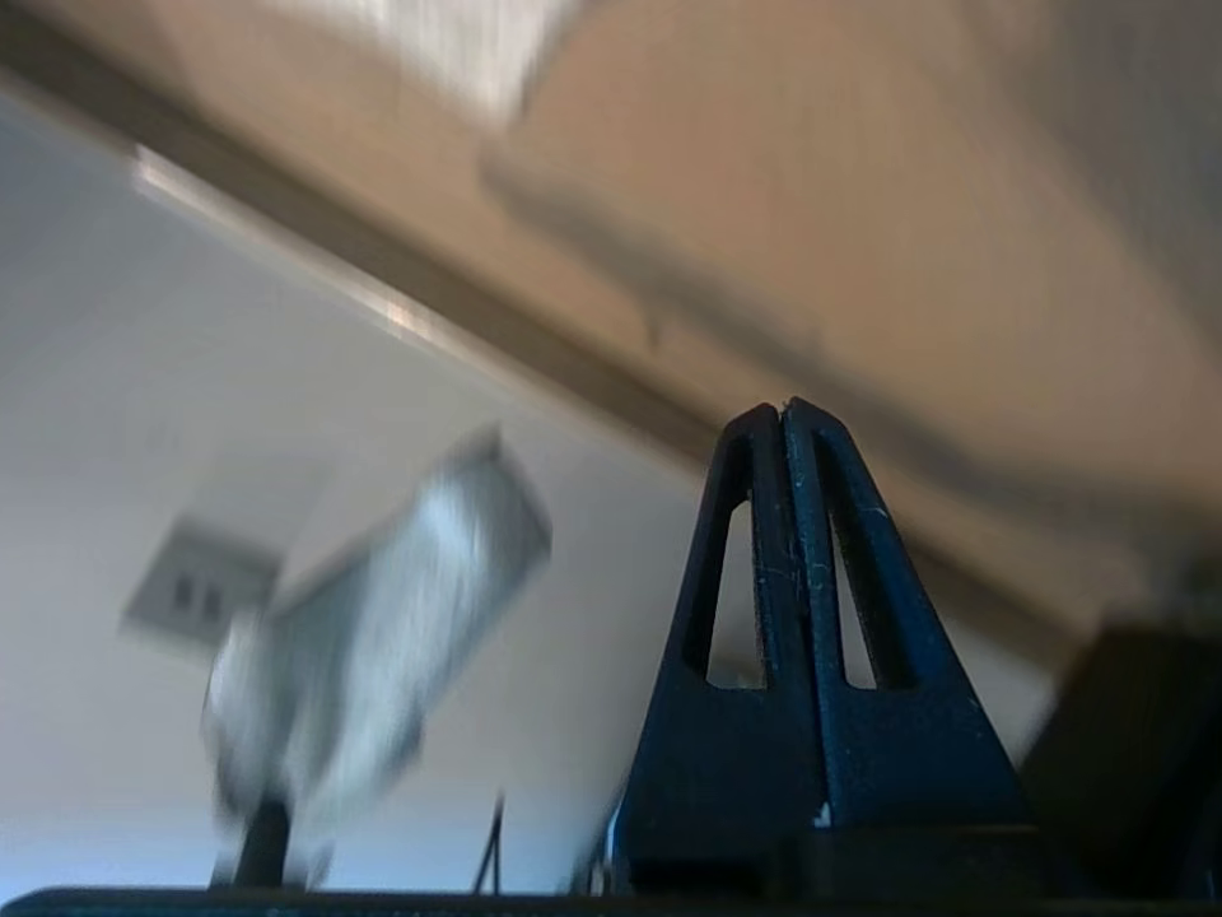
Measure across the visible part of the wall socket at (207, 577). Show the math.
Real size ≈ 8.9 cm
Edge pixels: (185, 639), (223, 536)
Size in pixels = √((223 - 185)² + (639 - 536)²) = 110 px
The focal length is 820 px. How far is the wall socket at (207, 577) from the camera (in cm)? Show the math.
Distance = focal length · real size / size in pixels = 820 · 8.9 / 110 = 66.3 cm
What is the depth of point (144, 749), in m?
0.667
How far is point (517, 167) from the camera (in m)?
0.409
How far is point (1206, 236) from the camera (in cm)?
19.6
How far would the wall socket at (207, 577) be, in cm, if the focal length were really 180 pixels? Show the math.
Distance = focal length · real size / size in pixels = 180 · 8.9 / 110 = 14.6 cm
